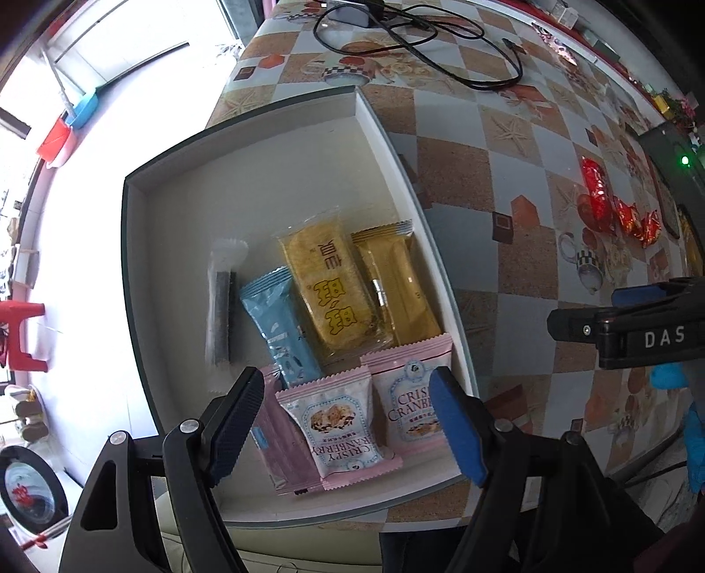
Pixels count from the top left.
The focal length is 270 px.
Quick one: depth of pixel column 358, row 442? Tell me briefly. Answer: In this image, the depth of pixel column 358, row 442 is roughly 0.151 meters.
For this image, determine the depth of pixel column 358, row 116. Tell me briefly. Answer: Seen from the camera, pixel column 358, row 116 lies at a depth of 0.175 meters.
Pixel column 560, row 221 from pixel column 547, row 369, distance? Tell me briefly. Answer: The straight-line distance between pixel column 560, row 221 and pixel column 547, row 369 is 0.129 meters.
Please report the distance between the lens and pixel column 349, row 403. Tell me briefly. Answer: Pixel column 349, row 403 is at a depth of 0.151 meters.
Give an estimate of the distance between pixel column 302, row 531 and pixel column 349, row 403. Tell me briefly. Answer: The real-world distance between pixel column 302, row 531 and pixel column 349, row 403 is approximately 0.140 meters.
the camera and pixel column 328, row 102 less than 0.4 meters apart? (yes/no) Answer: yes
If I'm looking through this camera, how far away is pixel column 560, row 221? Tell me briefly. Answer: From the viewpoint of this photo, pixel column 560, row 221 is 0.177 meters away.
